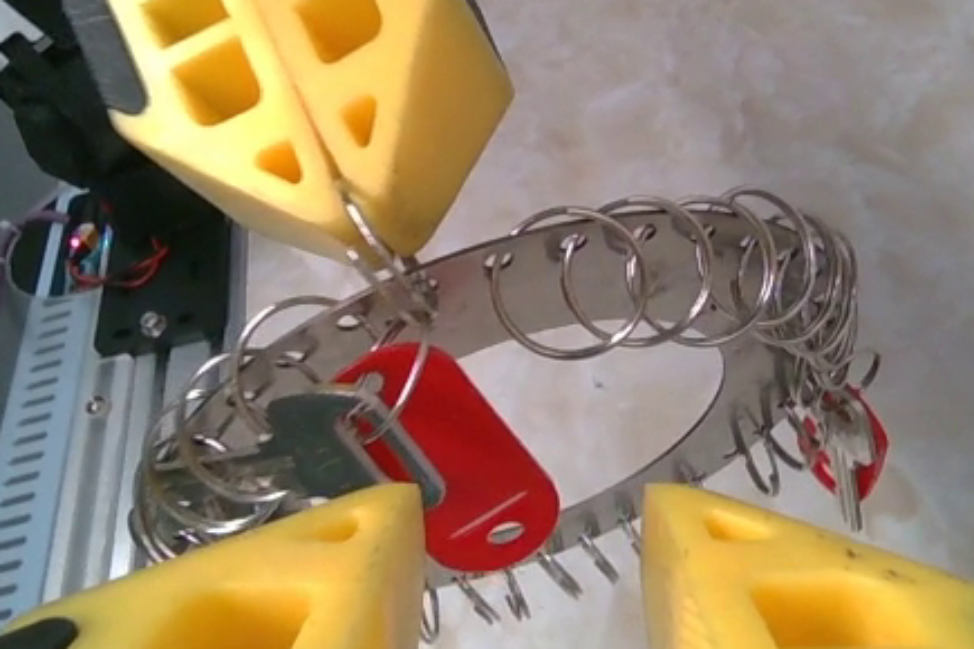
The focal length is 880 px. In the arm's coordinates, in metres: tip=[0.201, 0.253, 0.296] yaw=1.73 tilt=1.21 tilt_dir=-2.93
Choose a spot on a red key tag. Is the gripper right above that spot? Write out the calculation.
Red key tag: at (495, 515)
Spot straight below the gripper: below the image
Offset right in the image ~ -0.010 m
Offset up in the image ~ 0.017 m
Image right, in the arm's axes = (cos(yaw), sin(yaw)) = (cos(1.73), sin(1.73)) = (-0.159, 0.987)
Image up, in the arm's axes = (-sin(yaw), cos(yaw)) = (-0.987, -0.159)
Move = offset right * image right + offset up * image up = -0.010 * (-0.159, 0.987) + 0.017 * (-0.987, -0.159) = (-0.015, -0.013) m
Target = tip + move = (0.201, 0.253) + (-0.015, -0.013) = (0.186, 0.240) m
Length of the move = sqrt((-0.015)**2 + (-0.013)**2) = 0.01985 m
Lined up (within 0.02 m)? 0.01985 < 0.02, so yes
